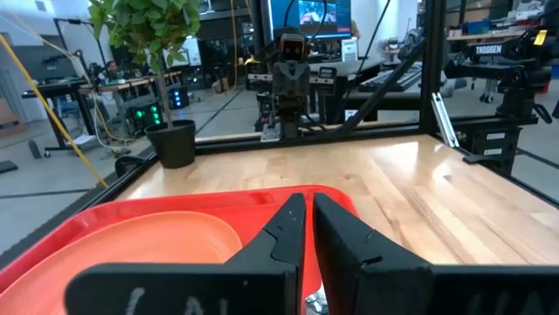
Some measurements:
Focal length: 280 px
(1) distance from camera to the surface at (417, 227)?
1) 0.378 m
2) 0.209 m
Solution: 1)
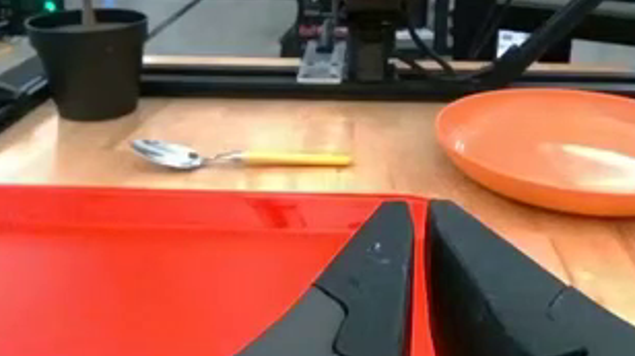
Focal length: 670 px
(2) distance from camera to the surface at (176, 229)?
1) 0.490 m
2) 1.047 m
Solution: 1)
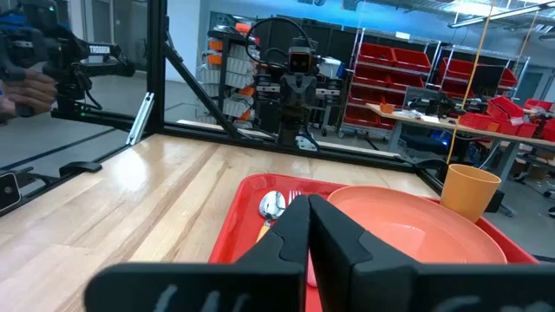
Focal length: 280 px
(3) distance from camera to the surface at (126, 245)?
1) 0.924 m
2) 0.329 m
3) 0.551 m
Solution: 2)
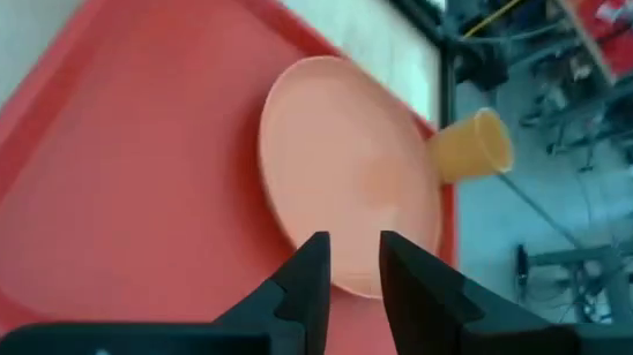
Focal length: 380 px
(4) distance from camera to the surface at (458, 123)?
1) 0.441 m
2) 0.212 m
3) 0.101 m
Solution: 1)
